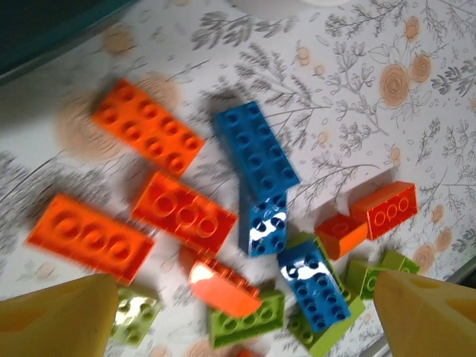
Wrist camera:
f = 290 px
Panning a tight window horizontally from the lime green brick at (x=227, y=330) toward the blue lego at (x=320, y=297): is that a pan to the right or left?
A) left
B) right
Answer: B
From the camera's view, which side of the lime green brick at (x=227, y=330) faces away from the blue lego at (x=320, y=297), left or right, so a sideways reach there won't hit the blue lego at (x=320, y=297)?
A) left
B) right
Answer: A
